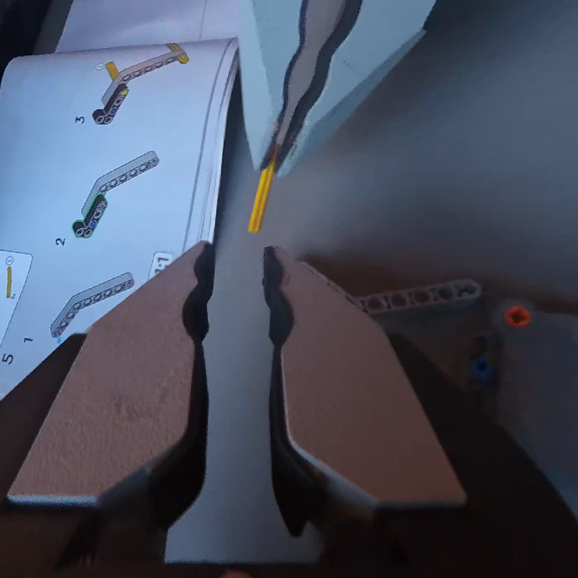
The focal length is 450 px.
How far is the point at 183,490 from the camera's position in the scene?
7.1 cm

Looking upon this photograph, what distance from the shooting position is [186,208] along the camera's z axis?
0.643ft

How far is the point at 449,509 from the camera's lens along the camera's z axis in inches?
2.60

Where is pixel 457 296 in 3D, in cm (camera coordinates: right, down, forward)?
(5.6, 0.3, 16.1)

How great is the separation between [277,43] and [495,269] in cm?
10.8

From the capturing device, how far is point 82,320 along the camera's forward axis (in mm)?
193

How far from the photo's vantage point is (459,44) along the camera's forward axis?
0.206 m

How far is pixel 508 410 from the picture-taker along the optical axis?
5.17 inches

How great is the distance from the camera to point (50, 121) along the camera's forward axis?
0.214m

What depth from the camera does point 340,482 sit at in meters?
0.067

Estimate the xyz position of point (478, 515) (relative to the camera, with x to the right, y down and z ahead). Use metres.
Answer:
(0.026, 0.032, 0.065)

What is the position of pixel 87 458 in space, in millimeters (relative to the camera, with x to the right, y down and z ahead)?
(-32, 27, 66)

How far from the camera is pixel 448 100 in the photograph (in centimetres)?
19.8
